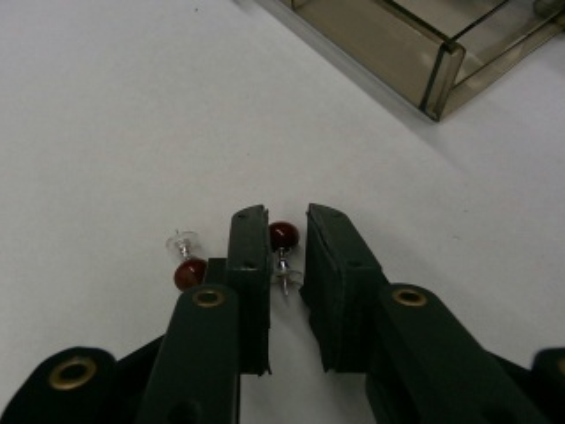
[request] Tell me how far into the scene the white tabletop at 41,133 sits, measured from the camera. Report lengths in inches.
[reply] 5.7 in
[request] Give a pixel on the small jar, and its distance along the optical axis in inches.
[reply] The camera can't see the small jar from here.
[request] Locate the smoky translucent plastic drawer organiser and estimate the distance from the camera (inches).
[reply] 447,53, 4.2 in
